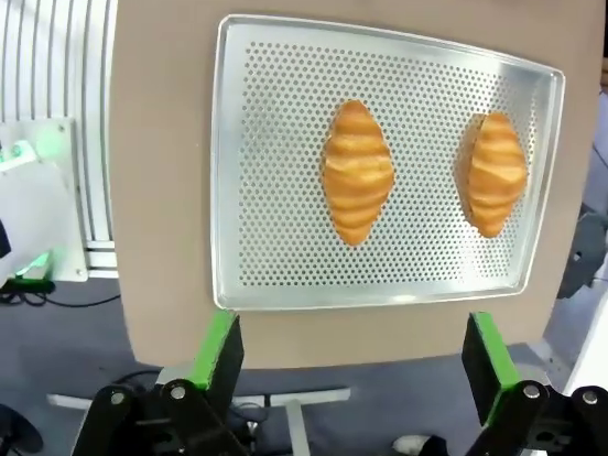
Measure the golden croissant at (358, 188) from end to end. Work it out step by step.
Actual size: about 14.5 cm
Endpoints: (358, 100), (358, 243)
Apparent size = 243 - 100 = 143 px
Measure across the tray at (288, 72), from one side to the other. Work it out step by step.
Actual size: about 30.8 cm
Endpoints: (374, 305), (392, 32)
Apparent size = sqrt((392 - 374)^2 + (305 - 32)^2) = 274 px
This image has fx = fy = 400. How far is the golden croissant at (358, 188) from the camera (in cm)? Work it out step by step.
Distance = focal length * actual size / apparent size = 400 * 14.5 / 143 = 40.6 cm
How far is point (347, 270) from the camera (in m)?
0.450
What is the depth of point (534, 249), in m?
0.500
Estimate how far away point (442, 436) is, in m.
1.911
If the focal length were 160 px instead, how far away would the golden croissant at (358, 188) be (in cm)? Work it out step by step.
Distance = focal length * actual size / apparent size = 160 * 14.5 / 143 = 16.2 cm
